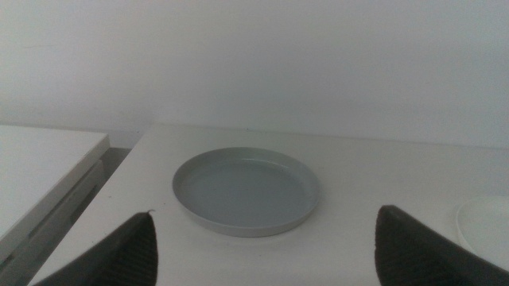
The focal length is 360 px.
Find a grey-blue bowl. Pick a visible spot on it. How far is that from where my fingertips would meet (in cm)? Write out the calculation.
Where the fingertips would meet: at (266, 236), depth ≈ 11.9 cm
Grey-blue bowl: at (244, 191), depth ≈ 46.2 cm
Ahead = object depth − fingertip depth = 46.2 − 11.9 = 34.3 cm
Right of the fingertips ≈ -1.6 cm
Down from the fingertips ≈ 3.1 cm
Total distance = √(ahead² + right² + down²) = √(34.3² + (-1.6)² + 3.1²) = 34.5 cm
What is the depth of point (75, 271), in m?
0.082
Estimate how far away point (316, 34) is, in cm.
56.4
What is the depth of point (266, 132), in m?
0.638
